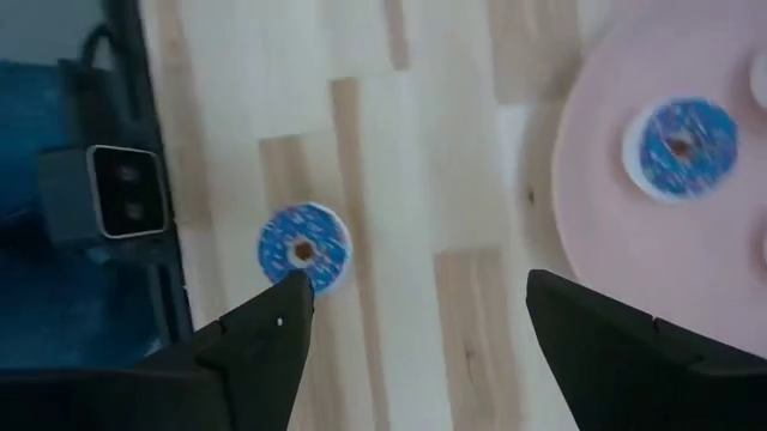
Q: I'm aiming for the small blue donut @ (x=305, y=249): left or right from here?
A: Left
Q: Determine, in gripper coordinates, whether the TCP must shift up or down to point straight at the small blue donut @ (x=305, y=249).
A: Down
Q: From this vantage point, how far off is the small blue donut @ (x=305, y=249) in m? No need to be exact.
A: 0.20 metres
